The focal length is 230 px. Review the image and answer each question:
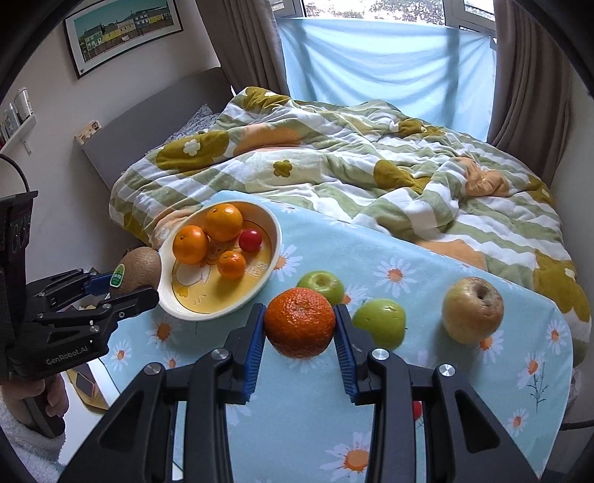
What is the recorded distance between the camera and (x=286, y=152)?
2.418 feet

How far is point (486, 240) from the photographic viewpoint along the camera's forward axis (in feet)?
1.440

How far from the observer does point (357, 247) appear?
0.296 metres

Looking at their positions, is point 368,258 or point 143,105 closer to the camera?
point 368,258

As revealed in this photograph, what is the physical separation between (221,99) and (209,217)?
144.6 centimetres

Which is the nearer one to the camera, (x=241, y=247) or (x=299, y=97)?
(x=241, y=247)

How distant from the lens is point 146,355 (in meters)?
0.244

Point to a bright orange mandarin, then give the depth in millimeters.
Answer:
(299, 323), 102 millimeters

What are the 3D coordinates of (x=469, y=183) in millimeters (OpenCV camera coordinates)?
(545, -224, 547)

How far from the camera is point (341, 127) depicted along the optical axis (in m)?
0.790

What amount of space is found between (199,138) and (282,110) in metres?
0.366

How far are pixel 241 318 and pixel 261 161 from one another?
0.613m

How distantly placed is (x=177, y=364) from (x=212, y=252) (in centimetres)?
17.0

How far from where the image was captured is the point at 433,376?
6.5 cm

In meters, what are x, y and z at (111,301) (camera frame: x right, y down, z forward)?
(-0.135, 0.034, 0.122)

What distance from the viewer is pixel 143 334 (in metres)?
0.265

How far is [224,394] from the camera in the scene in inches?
2.57
